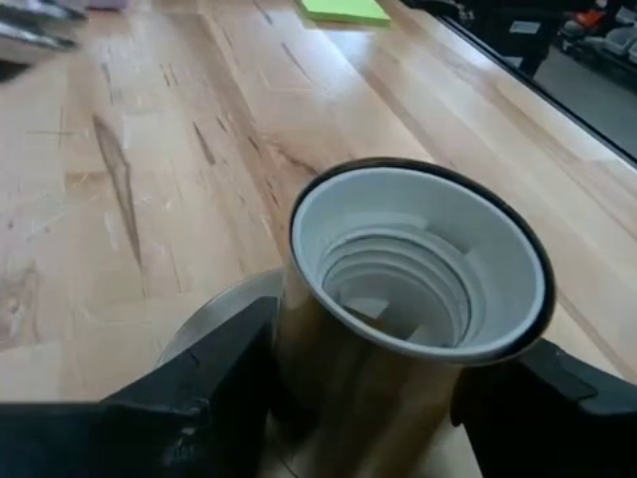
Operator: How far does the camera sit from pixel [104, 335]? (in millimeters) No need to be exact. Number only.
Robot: 111
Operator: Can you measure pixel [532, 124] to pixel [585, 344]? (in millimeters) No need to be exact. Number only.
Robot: 153
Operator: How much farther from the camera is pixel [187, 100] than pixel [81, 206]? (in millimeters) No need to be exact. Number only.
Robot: 57
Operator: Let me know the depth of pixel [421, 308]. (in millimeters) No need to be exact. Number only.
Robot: 96
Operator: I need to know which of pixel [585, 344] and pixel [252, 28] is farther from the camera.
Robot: pixel [252, 28]
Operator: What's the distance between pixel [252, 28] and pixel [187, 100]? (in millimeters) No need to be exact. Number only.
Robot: 103
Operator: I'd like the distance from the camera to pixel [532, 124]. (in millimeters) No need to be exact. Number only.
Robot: 252
